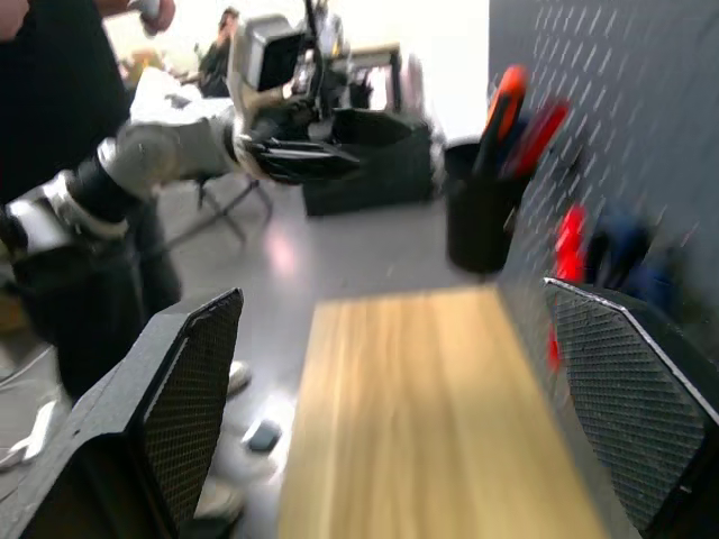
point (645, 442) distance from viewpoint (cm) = 7
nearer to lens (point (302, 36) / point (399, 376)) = point (302, 36)
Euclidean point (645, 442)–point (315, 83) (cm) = 33
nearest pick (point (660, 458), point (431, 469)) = point (660, 458)
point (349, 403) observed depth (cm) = 52
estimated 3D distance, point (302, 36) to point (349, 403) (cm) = 39
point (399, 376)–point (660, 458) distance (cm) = 50
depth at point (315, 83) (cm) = 34
